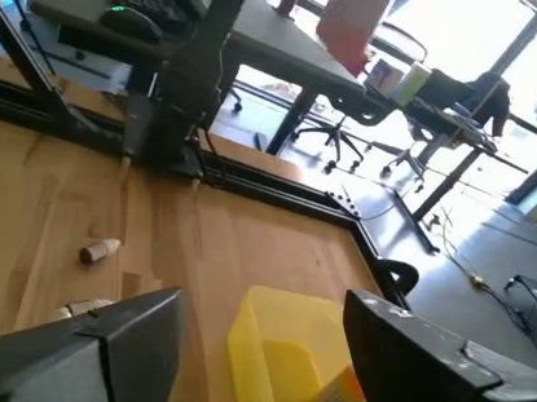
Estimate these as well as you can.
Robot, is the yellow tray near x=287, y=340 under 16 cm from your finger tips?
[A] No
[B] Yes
A
